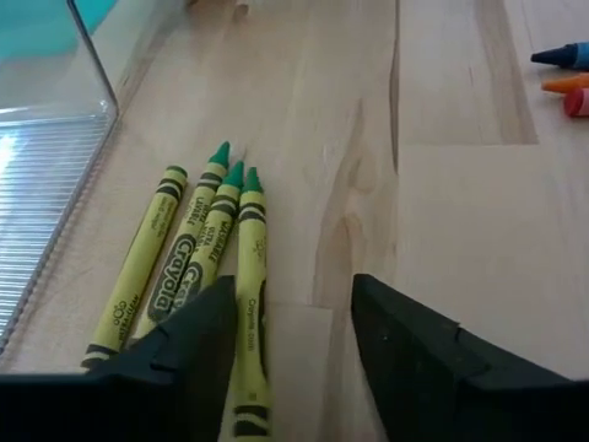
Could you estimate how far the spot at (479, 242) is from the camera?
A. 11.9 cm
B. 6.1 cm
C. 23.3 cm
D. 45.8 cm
A
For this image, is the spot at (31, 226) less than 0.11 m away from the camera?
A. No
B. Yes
A
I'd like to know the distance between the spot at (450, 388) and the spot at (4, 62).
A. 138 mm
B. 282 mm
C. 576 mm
B
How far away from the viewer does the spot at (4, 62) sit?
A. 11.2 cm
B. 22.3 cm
B
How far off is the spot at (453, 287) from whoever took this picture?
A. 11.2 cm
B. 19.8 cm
A
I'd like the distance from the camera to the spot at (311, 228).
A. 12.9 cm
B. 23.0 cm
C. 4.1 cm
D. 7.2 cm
A
